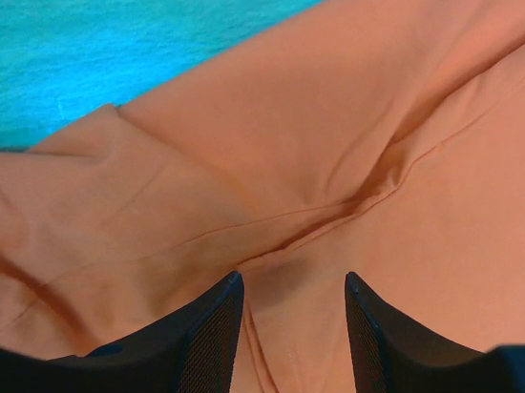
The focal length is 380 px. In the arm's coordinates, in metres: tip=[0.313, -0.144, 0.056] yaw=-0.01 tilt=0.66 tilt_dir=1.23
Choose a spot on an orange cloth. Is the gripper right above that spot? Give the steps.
Orange cloth: pixel (416, 145)
Spot straight below the gripper: (277, 255)
Error right in the picture ≈ 0.065 m
Error up in the picture ≈ 0.051 m
Picture right, in the arm's axes = (cos(yaw), sin(yaw)) = (cos(-0.01), sin(-0.01)) = (1.000, -0.010)
Picture up, in the arm's axes = (-sin(yaw), cos(yaw)) = (0.010, 1.000)
Move = error right × picture right + error up × picture up = 0.065 × (1.000, -0.010) + 0.051 × (0.010, 1.000) = (0.066, 0.050) m
Target = tip + move = (0.313, -0.144) + (0.066, 0.050) = (0.379, -0.094) m
Length of the move = √(0.066² + 0.050²) = 0.083 m
Lined up (within 0.02 m)? 0.083 ≥ 0.02, so no
